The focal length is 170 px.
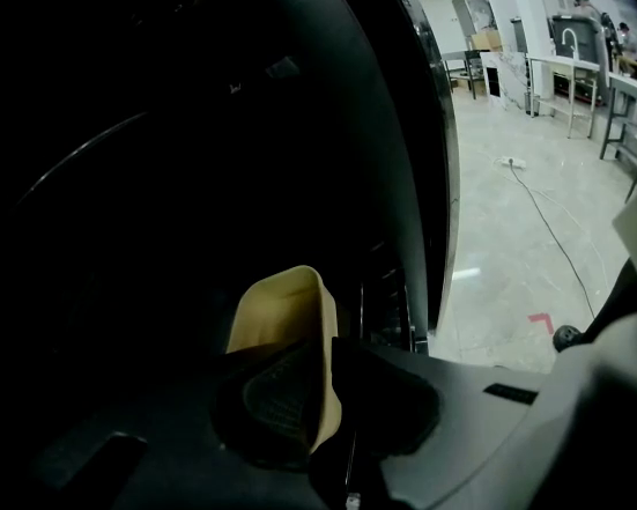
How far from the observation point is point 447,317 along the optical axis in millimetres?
639

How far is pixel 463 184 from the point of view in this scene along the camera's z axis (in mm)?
983

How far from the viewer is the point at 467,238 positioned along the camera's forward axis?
0.78m

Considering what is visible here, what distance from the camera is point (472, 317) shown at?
0.58 metres

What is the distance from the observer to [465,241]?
0.78m

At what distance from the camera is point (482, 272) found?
2.122 ft

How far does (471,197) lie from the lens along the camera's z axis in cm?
89.6
